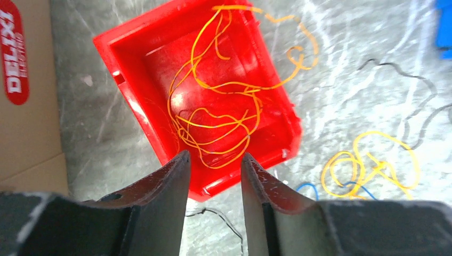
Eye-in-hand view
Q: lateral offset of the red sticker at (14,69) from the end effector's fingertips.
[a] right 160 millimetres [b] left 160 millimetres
[b] left 160 millimetres
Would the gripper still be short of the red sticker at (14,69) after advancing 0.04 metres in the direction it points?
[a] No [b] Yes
[b] Yes
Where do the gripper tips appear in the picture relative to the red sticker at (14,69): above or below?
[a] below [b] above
[a] below
